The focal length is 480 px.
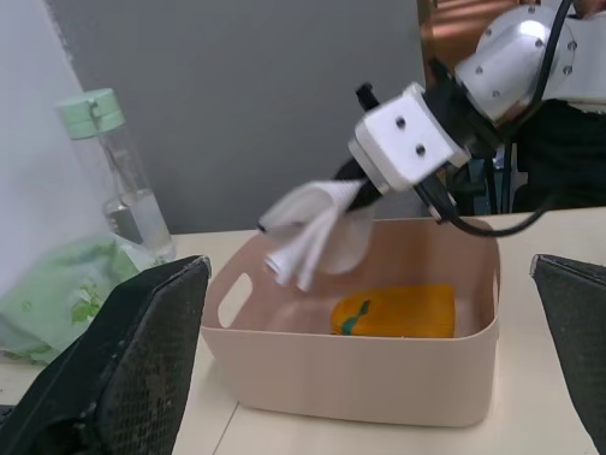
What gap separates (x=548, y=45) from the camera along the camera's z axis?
10.49 inches

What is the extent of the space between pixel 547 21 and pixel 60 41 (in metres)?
0.771

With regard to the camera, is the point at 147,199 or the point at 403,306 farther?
the point at 147,199

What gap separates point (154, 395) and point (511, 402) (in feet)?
1.152

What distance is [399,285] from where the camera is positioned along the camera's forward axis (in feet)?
1.585

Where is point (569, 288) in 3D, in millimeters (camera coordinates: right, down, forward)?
(49, 11, 85)

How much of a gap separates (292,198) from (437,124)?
112 mm

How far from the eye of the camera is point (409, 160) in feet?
0.892

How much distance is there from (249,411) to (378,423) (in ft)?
0.384

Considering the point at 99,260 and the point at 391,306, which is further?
the point at 99,260

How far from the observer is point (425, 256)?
46.2cm

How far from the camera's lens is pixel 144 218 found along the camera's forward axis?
697 millimetres

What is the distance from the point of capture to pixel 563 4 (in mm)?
261

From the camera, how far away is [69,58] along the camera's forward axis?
0.808 m

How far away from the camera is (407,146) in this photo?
0.899 ft

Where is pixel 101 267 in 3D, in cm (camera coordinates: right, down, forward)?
(-24.4, 4.9, 59.1)

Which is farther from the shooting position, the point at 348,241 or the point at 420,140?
the point at 348,241

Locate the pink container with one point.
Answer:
(354, 376)
